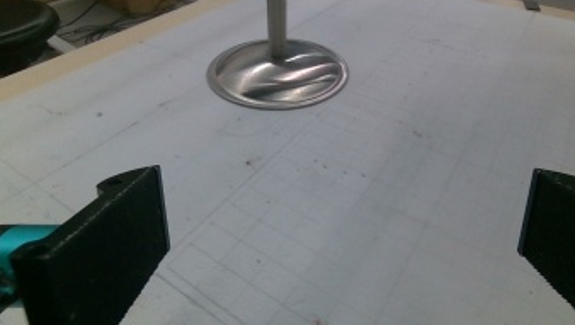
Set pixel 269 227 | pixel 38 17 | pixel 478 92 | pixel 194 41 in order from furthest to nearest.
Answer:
pixel 38 17, pixel 194 41, pixel 478 92, pixel 269 227

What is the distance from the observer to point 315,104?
13.78 inches

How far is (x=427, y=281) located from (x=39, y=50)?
1182 millimetres

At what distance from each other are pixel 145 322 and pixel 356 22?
434 mm

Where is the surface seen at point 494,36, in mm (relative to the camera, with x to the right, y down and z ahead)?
(267, -163, 461)

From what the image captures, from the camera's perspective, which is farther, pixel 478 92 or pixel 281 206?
pixel 478 92

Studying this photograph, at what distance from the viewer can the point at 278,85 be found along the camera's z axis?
366mm

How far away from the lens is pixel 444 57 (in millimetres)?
420

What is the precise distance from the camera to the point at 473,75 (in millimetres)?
387

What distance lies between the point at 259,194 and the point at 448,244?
0.131 metres

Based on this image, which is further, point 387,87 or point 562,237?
point 387,87

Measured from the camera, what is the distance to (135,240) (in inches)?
3.24

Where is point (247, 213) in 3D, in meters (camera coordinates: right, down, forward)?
(-0.027, 0.035, 0.254)

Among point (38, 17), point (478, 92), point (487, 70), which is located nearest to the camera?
point (478, 92)

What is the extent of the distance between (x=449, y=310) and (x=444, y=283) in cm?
1.7

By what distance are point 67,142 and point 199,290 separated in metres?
0.189

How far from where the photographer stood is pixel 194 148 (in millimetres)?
305

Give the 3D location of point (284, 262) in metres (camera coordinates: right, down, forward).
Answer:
(-0.001, 0.061, 0.225)

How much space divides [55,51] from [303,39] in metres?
1.597

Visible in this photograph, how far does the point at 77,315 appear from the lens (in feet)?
0.206

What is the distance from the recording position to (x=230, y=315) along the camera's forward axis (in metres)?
0.201

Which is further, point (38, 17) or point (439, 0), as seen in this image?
point (38, 17)

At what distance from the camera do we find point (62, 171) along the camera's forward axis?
0.287 m
